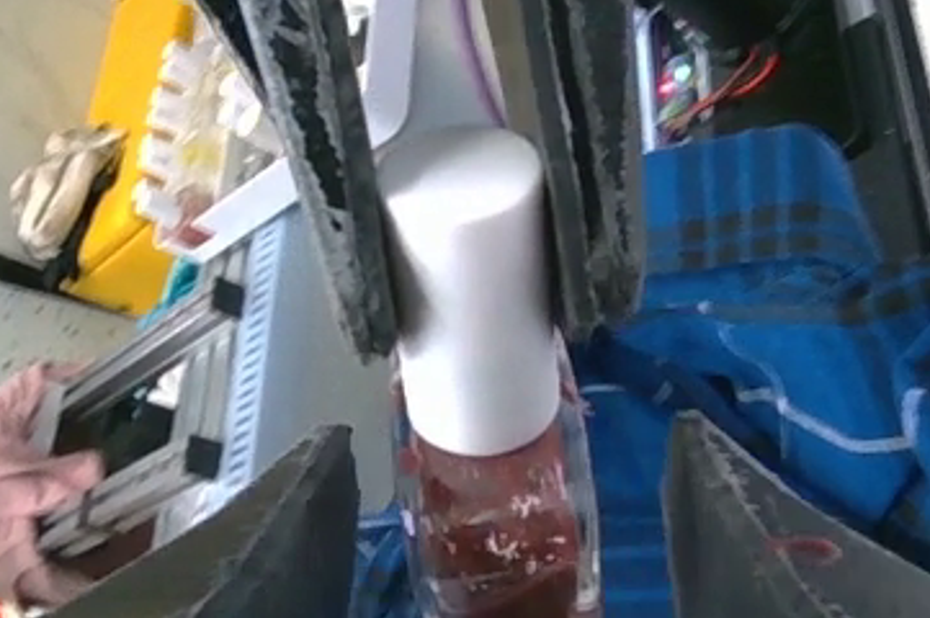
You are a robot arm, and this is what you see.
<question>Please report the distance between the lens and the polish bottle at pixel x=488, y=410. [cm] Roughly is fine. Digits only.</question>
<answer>11</answer>
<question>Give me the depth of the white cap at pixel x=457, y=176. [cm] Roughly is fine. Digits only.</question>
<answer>10</answer>
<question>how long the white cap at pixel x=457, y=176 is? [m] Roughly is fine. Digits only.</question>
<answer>0.03</answer>
